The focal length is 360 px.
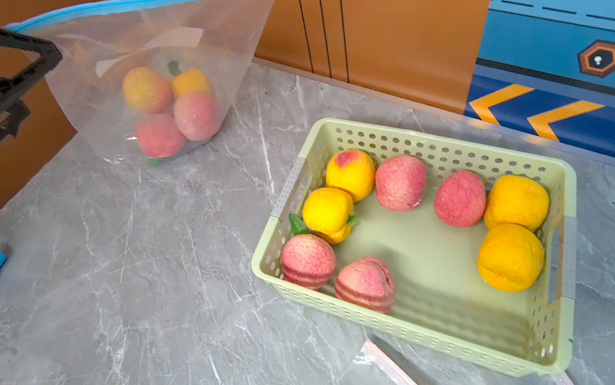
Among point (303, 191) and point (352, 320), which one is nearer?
point (352, 320)

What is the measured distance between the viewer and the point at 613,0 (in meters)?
0.360

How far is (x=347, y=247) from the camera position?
45.0cm

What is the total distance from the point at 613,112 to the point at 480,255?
26.2cm

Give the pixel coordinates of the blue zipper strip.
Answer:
[144,0]

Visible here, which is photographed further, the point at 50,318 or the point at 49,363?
the point at 50,318

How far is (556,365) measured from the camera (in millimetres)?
274

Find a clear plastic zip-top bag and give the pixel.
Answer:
(184, 37)

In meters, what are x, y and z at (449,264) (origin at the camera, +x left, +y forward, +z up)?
(-0.168, 0.413, -0.079)

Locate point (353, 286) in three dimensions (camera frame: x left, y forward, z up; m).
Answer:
(-0.049, 0.366, -0.090)

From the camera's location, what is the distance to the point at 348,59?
0.609 m

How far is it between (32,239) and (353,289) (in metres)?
0.485

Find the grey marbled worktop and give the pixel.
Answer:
(161,256)

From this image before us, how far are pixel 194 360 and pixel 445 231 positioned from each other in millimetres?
327

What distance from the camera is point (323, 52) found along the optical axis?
0.628m

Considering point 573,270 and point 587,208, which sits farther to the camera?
point 587,208

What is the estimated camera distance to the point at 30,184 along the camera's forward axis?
2.042ft

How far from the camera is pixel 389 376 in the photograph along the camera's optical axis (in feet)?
1.191

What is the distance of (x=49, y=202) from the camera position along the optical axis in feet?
1.945

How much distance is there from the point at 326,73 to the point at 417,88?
171mm
